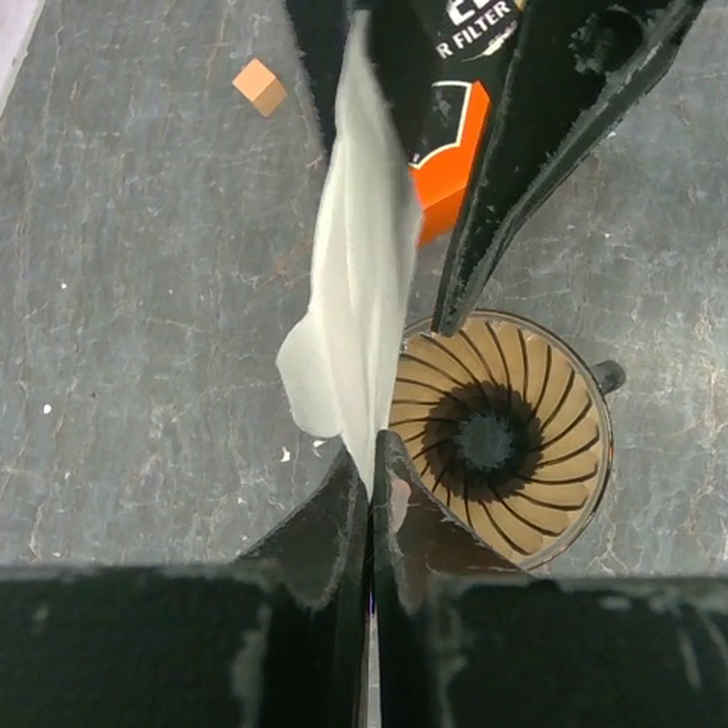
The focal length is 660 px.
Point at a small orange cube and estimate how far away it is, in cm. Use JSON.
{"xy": [257, 84], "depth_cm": 47.1}
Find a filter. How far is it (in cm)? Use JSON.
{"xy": [498, 416], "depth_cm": 32.3}
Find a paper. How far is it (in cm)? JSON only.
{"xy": [337, 355], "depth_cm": 10.9}
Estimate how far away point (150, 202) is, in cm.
50.9
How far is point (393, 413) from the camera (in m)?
0.329
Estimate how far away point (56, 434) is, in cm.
50.4
